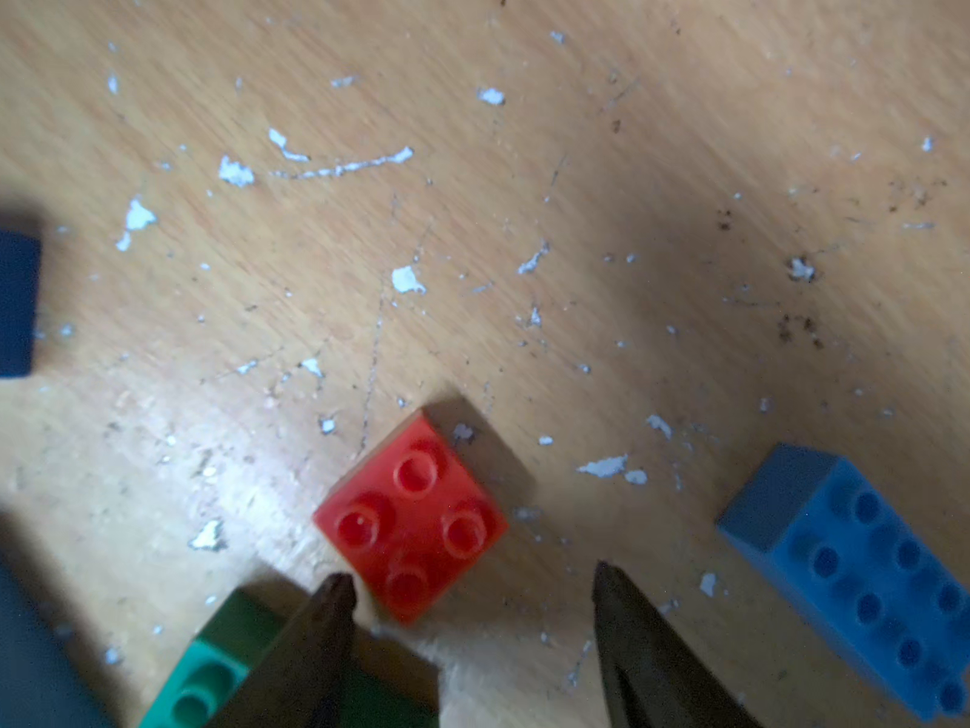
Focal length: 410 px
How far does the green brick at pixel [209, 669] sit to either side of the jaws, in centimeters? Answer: 5.4 centimeters to the left
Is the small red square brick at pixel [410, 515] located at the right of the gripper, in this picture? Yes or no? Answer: no
